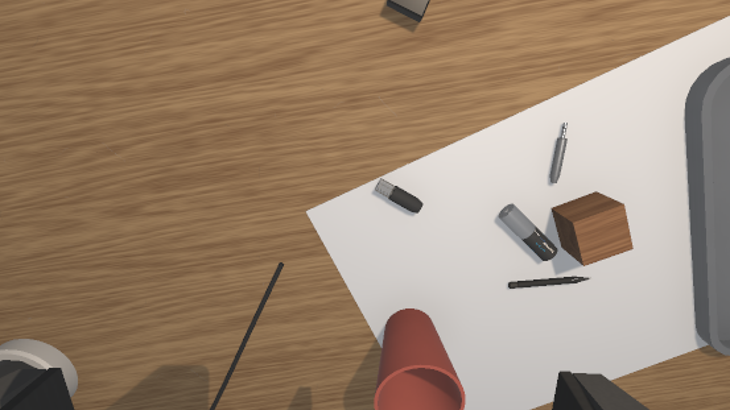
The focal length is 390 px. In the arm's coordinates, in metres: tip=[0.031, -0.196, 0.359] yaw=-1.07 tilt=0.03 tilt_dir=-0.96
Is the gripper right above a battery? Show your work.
Battery: at (528, 232)
Where the gripper would land: (360, 160)
Offset right in the image ≈ 0.156 m
Offset up in the image ≈ -0.064 m
Image right, in the arm's axes = (cos(yaw), sin(yaw)) = (cos(-1.07), sin(-1.07)) = (0.480, -0.877)
Image up, in the arm's axes = (-sin(yaw), cos(yaw)) = (0.877, 0.480)
Move = offset right × image right + offset up × image up = 0.156 × (0.480, -0.877) + (-0.064) × (0.877, 0.480) = (0.019, -0.168) m
Target = tip + move = (0.031, -0.196) + (0.019, -0.168) = (0.050, -0.364) m
Distance to move = √(0.019² + (-0.168)²) = 0.169 m
Lined up (within 0.02 m)? 0.169 ≥ 0.02, so no
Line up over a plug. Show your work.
Plug: at (399, 197)
Where the gripper would land: (360, 160)
Offset right in the image ≈ 0.036 m
Offset up in the image ≈ -0.031 m
Image right, in the arm's axes = (cos(yaw), sin(yaw)) = (cos(-1.07), sin(-1.07)) = (0.480, -0.877)
Image up, in the arm's axes = (-sin(yaw), cos(yaw)) = (0.877, 0.480)
Move = offset right × image right + offset up × image up = 0.036 × (0.480, -0.877) + (-0.031) × (0.877, 0.480) = (-0.010, -0.046) m
Target = tip + move = (0.031, -0.196) + (-0.010, -0.046) = (0.021, -0.242) m
Distance to move = √((-0.010)² + (-0.046)²) = 0.047 m
Lined up before the move (within 0.02 m)? 0.047 ≥ 0.02, so no
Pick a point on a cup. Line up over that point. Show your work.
Cup: at (419, 389)
Where the gripper would land: (360, 160)
Offset right in the image ≈ 0.056 m
Offset up in the image ≈ -0.211 m
Image right, in the arm's axes = (cos(yaw), sin(yaw)) = (cos(-1.07), sin(-1.07)) = (0.480, -0.877)
Image up, in the arm's axes = (-sin(yaw), cos(yaw)) = (0.877, 0.480)
Move = offset right × image right + offset up × image up = 0.056 × (0.480, -0.877) + (-0.211) × (0.877, 0.480) = (-0.158, -0.150) m
Target = tip + move = (0.031, -0.196) + (-0.158, -0.150) = (-0.127, -0.346) m
Distance to move = √((-0.158)² + (-0.150)²) = 0.218 m
Lined up before the move (within 0.02 m)? 0.218 ≥ 0.02, so no
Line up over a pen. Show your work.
Pen: at (547, 282)
Where the gripper would land: (360, 160)
Offset right in the image ≈ 0.187 m
Offset up in the image ≈ -0.122 m
Image right, in the arm's axes = (cos(yaw), sin(yaw)) = (cos(-1.07), sin(-1.07)) = (0.480, -0.877)
Image up, in the arm's axes = (-sin(yaw), cos(yaw)) = (0.877, 0.480)
Move = offset right × image right + offset up × image up = 0.187 × (0.480, -0.877) + (-0.122) × (0.877, 0.480) = (-0.017, -0.223) m
Target = tip + move = (0.031, -0.196) + (-0.017, -0.223) = (0.014, -0.419) m
Distance to move = √((-0.017)² + (-0.223)²) = 0.224 m
Lined up before the move (within 0.02 m)? 0.224 ≥ 0.02, so no
